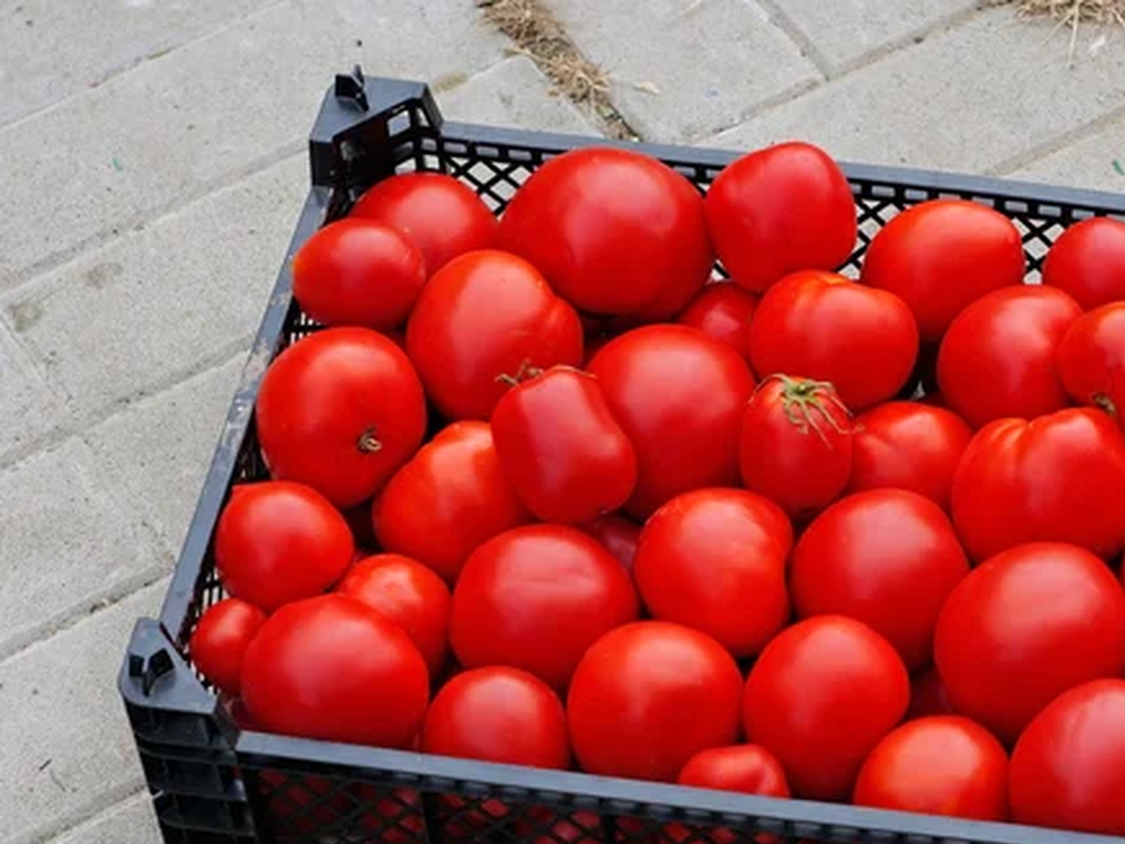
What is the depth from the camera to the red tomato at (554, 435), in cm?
226.0
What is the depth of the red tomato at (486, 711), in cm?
219.9
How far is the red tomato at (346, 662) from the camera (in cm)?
217.6
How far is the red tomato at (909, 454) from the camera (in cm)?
236.1
